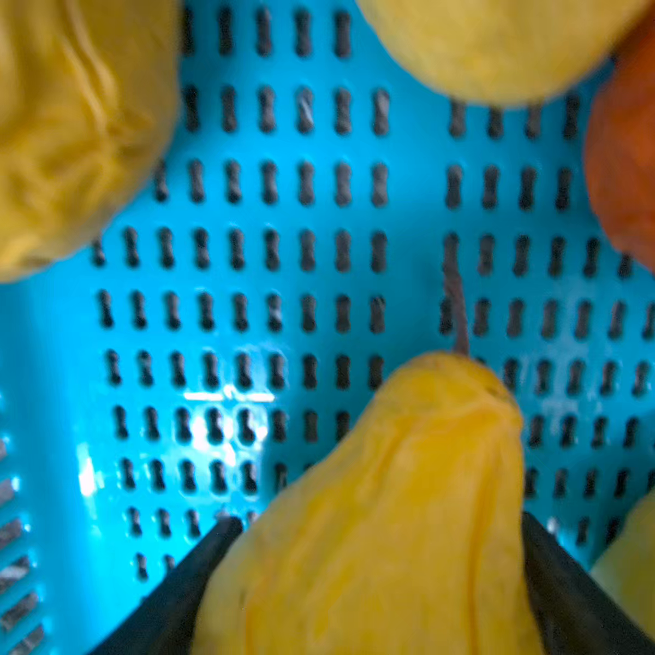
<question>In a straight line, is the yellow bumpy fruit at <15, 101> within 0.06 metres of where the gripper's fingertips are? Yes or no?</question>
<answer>no</answer>
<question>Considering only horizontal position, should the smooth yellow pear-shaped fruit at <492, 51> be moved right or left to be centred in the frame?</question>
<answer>left</answer>
